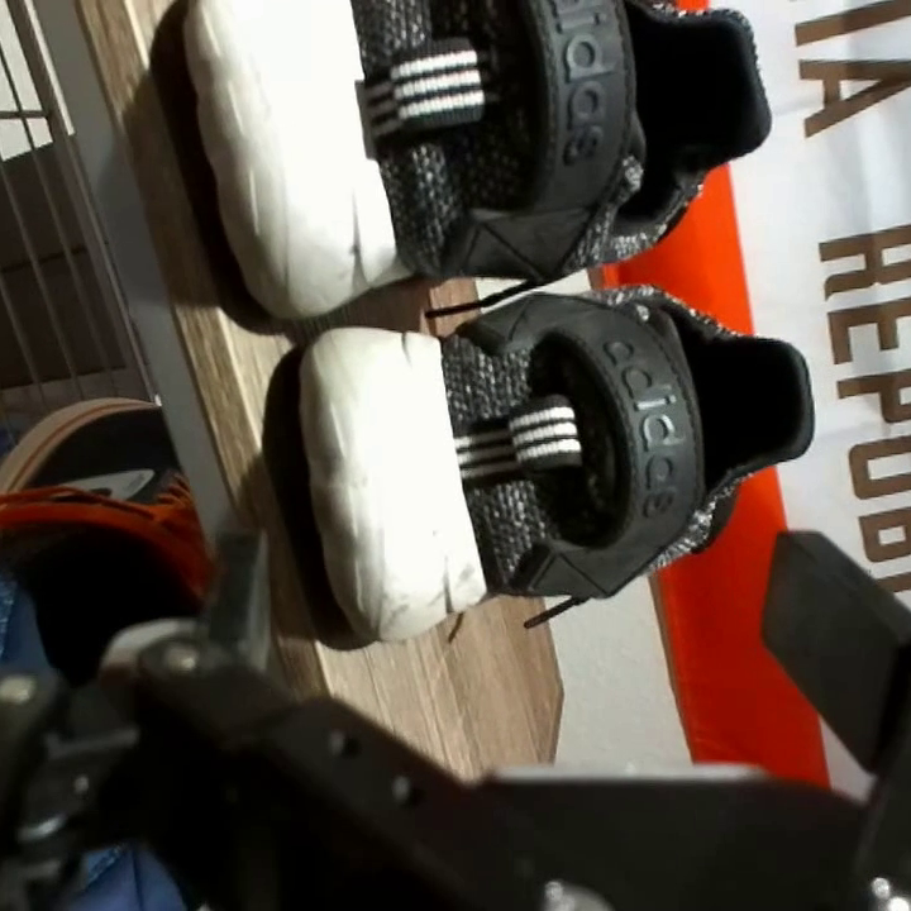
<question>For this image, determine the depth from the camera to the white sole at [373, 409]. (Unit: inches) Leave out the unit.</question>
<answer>8.4</answer>
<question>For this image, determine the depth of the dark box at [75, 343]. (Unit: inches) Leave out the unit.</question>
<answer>33.7</answer>
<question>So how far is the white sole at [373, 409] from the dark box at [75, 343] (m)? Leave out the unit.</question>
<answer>0.695</answer>
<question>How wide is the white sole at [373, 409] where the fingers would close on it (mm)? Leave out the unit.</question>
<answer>34</answer>
